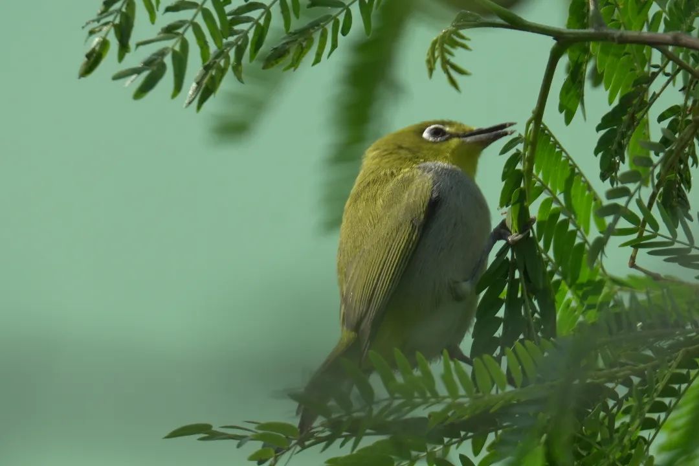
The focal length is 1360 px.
Measured from the camera, the bird at 410,251 is 383 millimetres away.
Taking the spot at pixel 545,230 as the reference, the spot at pixel 356,247 is farther away by 113 millimetres.
The distance from the spot at pixel 411,311 to the spot at pixel 435,257 is 19 millimetres.
From where the picture was taken, the spot at pixel 411,311 is about 382 millimetres away.
The camera is separated from the spot at pixel 435,257 by 392 millimetres.
Straight-line distance, the bird at 410,251 to the spot at pixel 356,247: 16 millimetres.
